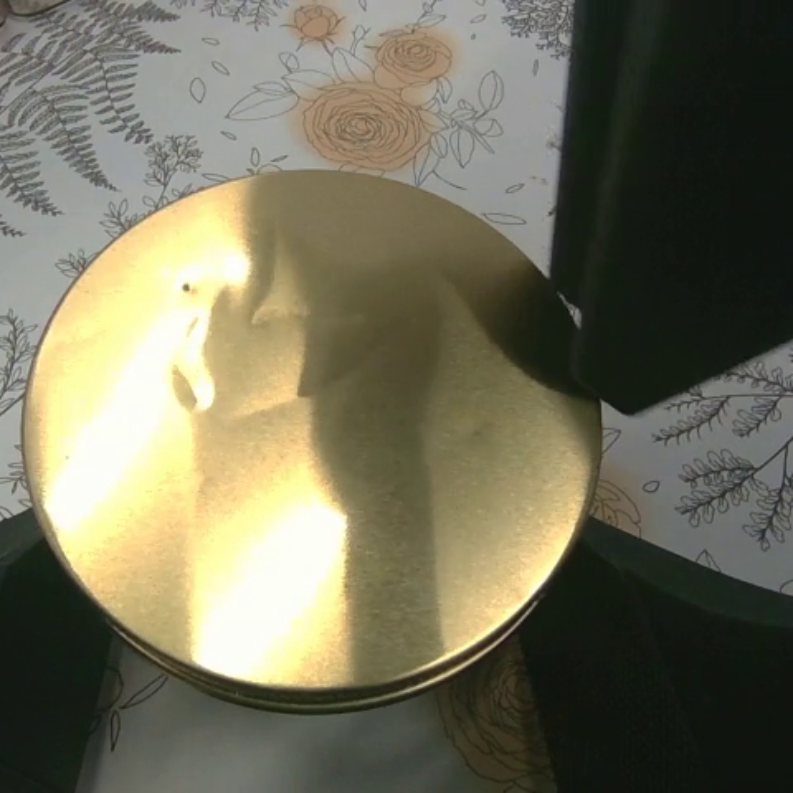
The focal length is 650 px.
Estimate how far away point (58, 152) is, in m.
0.20
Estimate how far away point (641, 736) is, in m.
0.08
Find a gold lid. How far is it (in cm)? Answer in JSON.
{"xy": [309, 436], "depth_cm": 8.8}
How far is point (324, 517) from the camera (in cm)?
8.3
